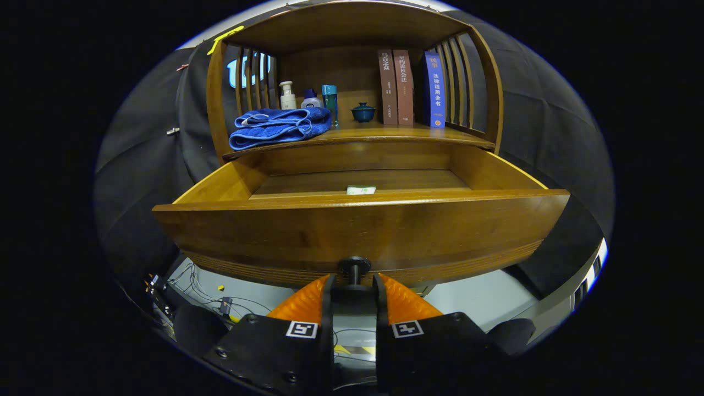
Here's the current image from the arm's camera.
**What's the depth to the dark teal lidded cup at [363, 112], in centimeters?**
About 42.1 centimeters

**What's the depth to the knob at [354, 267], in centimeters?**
About 14.1 centimeters

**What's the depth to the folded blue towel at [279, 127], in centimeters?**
About 26.0 centimeters

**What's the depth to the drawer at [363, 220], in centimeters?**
About 12.3 centimeters

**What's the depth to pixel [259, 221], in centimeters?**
About 12.5 centimeters

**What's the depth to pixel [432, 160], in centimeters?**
About 39.2 centimeters

